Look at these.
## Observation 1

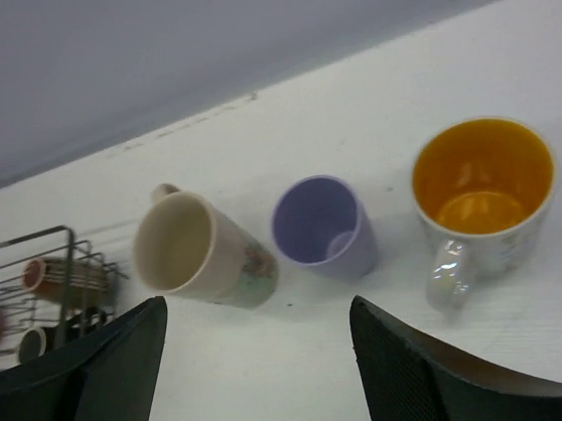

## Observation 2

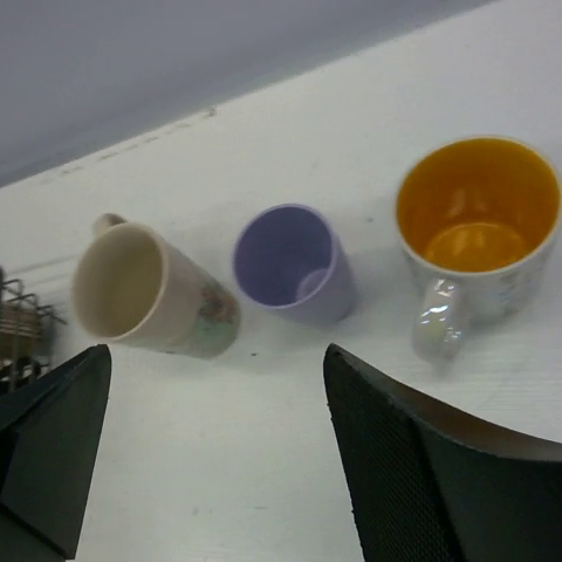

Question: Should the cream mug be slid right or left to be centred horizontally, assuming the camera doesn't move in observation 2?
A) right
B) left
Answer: A)

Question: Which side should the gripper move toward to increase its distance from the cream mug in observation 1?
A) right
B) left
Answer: A)

